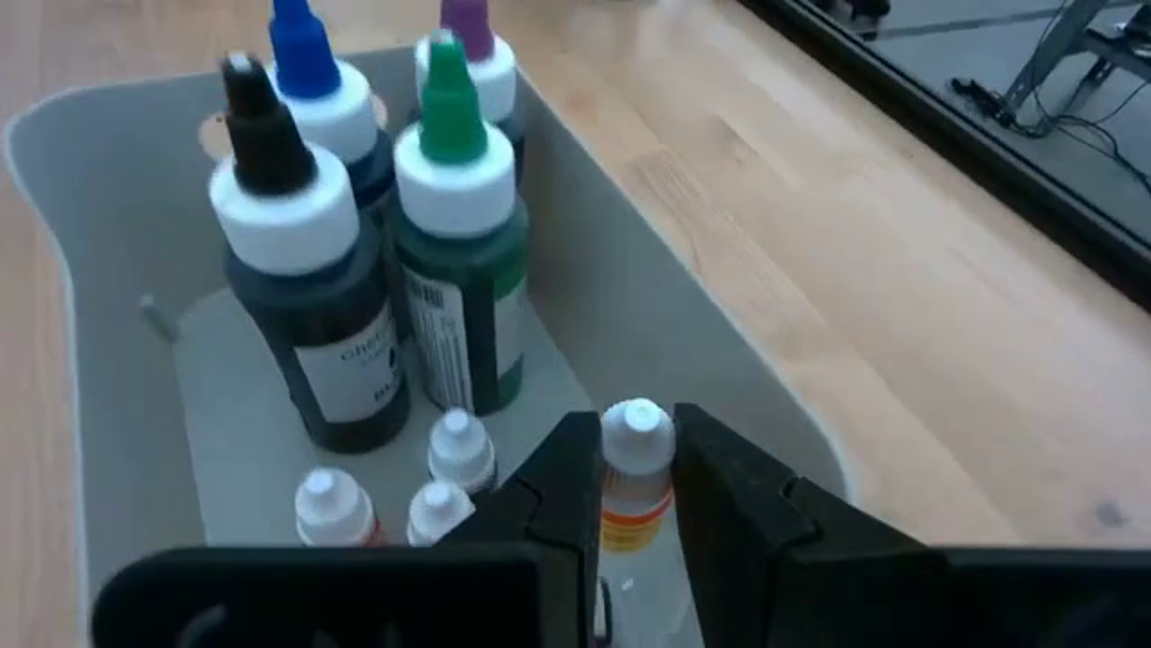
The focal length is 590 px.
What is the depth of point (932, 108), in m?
0.346
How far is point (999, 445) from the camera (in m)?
0.221
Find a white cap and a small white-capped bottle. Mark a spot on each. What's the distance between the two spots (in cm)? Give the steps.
White cap: at (441, 510), depth ≈ 13.2 cm
Small white-capped bottle: at (461, 450), depth ≈ 14.6 cm
Difference across the image ≈ 1.1 cm
Depth difference = 14.6 − 13.2 = 1.4 cm
Distance = √(difference across the image² + depth difference²) = √(1.1² + 1.4²) = 1.8 cm
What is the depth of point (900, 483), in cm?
20.5
